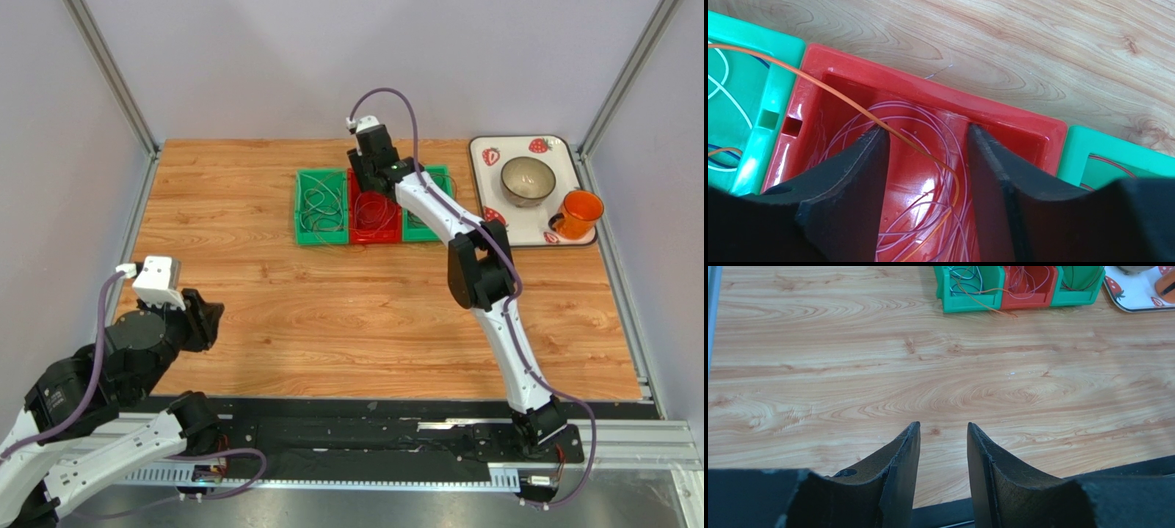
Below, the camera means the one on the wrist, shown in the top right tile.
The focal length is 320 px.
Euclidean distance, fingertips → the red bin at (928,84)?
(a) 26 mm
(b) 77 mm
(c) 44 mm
(a) 26 mm
